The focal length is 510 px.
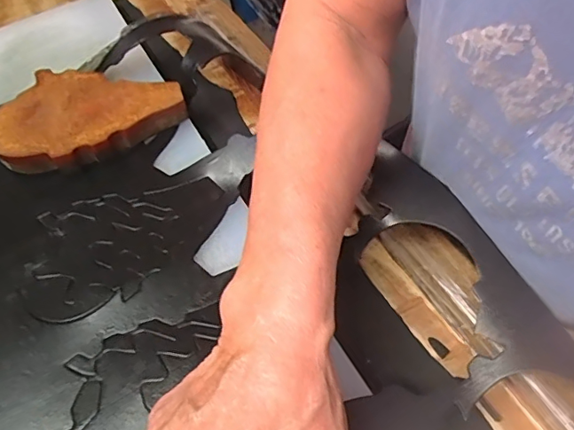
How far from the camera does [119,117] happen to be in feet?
1.408

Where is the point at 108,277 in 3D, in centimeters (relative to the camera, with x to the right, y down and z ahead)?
(-12.6, 4.4, 36.6)

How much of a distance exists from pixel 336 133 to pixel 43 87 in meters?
0.299

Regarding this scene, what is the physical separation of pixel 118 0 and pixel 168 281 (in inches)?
16.85

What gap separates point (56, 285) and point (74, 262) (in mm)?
21

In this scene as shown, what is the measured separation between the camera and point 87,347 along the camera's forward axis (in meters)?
0.339

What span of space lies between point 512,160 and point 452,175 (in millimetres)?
67

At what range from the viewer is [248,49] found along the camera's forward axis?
53.2 centimetres

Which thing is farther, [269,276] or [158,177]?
[158,177]

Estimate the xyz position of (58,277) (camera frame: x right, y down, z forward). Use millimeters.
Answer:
(-164, 45, 372)

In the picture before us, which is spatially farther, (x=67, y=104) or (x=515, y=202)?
(x=67, y=104)

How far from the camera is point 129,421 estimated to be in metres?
0.303

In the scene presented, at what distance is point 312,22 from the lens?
1.064 ft

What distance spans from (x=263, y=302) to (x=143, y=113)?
0.246 meters

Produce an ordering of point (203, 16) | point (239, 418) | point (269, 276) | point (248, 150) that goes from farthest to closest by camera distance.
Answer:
point (203, 16) > point (248, 150) > point (269, 276) > point (239, 418)

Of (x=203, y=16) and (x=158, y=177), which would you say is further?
(x=203, y=16)

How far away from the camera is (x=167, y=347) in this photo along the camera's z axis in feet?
1.081

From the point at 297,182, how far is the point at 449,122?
3.76 inches

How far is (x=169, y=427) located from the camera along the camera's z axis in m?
0.233

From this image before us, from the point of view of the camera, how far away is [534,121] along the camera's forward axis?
0.770 feet

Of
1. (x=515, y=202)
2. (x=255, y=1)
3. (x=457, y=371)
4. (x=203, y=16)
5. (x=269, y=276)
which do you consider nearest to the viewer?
(x=269, y=276)

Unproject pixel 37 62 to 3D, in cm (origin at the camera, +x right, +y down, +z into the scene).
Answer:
(-25.2, -15.4, 52.7)

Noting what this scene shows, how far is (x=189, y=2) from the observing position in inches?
24.48
